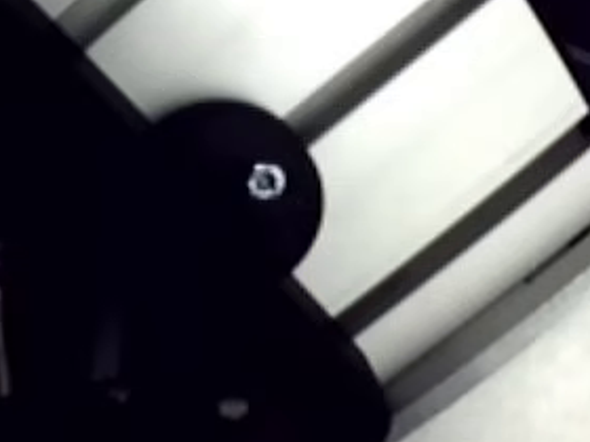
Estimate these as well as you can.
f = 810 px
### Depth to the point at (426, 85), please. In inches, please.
It's 7.3 inches away.

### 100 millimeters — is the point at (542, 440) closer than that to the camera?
No.

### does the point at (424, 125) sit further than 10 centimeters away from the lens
Yes.

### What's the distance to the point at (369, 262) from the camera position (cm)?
20.1 centimeters from the camera.

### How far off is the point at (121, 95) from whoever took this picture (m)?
Maybe 0.162 meters.

